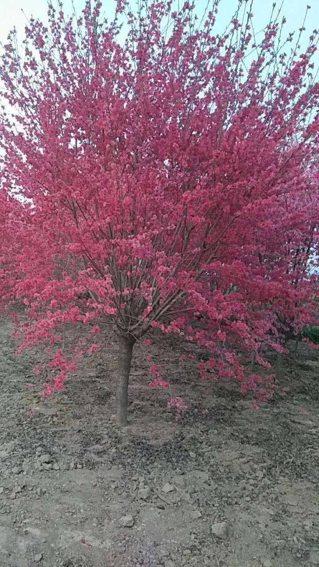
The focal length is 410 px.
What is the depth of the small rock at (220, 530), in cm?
275.8
